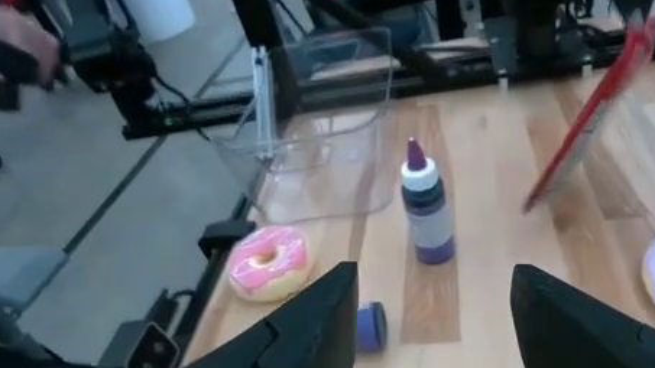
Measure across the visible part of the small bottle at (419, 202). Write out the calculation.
Actual size: about 3.1 cm
Endpoints: (405, 205), (444, 197)
Size in the image = sqrt((444 - 405)^2 + (205 - 197)^2) = 40 px
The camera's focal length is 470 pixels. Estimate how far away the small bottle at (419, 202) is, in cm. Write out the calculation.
Distance = focal length * actual size / size in the image = 470 * 3.1 / 40 = 36.4 cm
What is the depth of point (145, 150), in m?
2.819
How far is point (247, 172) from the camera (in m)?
0.455
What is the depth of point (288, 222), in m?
0.508
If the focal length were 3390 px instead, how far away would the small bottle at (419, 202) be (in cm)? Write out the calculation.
Distance = focal length * actual size / size in the image = 3390 * 3.1 / 40 = 262.7 cm
